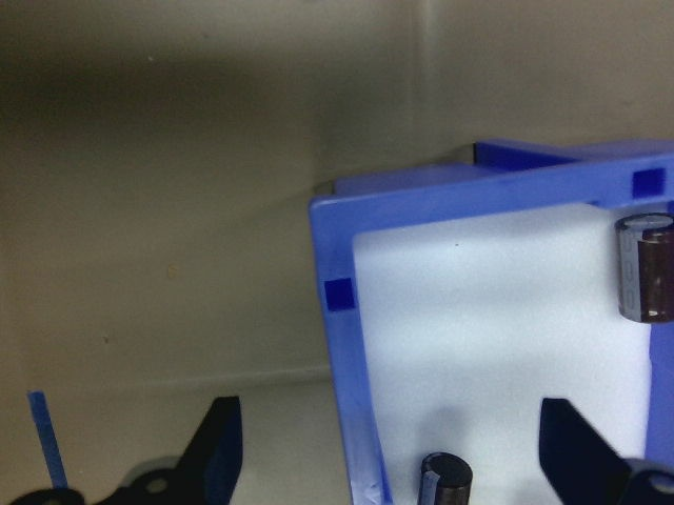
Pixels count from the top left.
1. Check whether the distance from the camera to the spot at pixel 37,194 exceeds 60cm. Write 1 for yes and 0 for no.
0
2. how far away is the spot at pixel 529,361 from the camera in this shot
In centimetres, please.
27.4cm
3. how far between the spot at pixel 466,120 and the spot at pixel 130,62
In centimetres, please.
17.4cm
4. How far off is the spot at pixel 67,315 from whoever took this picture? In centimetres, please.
26.3cm
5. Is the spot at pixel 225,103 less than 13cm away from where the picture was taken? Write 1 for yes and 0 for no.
0
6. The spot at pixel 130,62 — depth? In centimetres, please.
24.1cm
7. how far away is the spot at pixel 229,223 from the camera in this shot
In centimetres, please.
26.3cm
